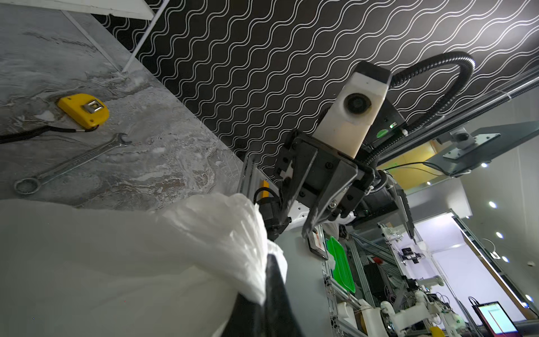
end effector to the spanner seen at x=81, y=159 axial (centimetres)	22.0
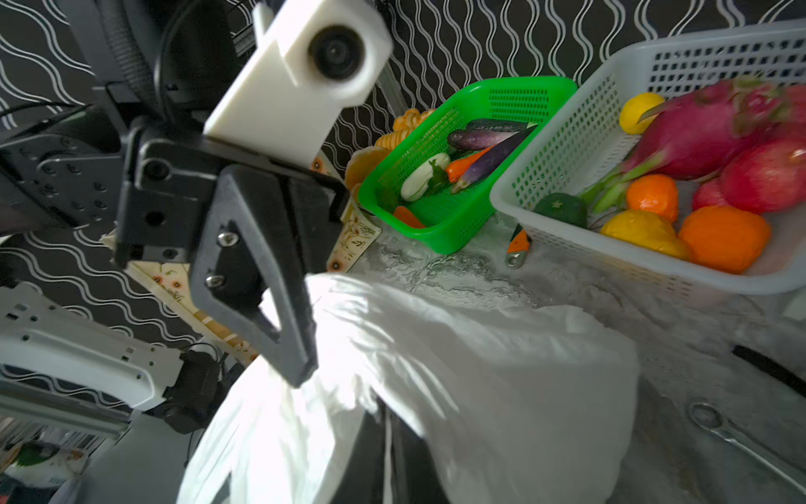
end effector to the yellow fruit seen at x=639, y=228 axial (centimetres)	19.8
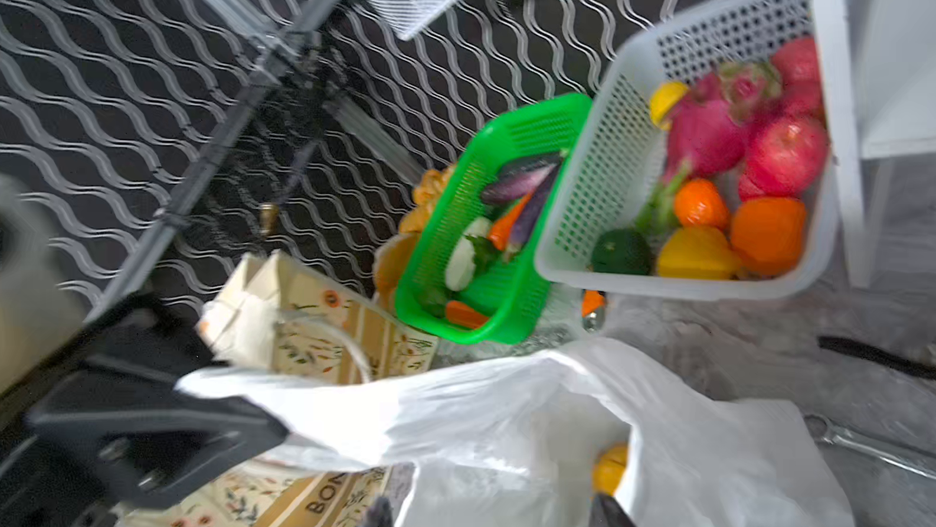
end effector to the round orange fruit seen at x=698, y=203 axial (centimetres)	32.6
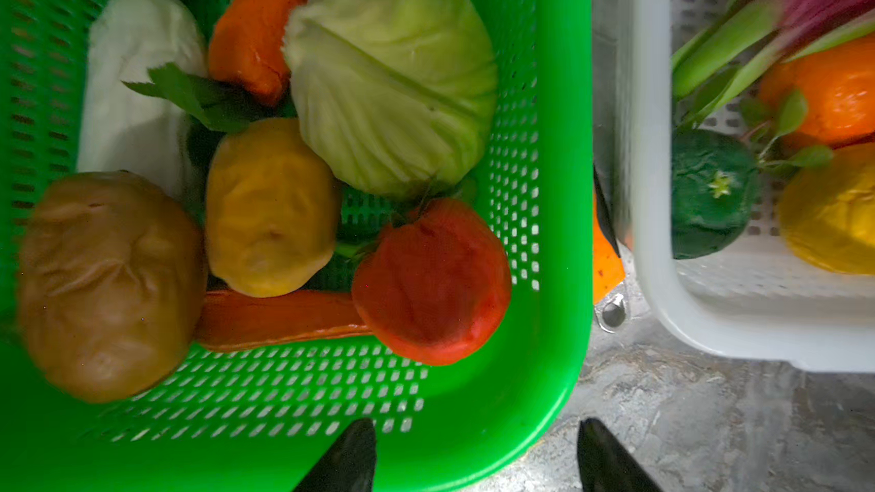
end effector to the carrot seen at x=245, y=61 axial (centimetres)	12.8
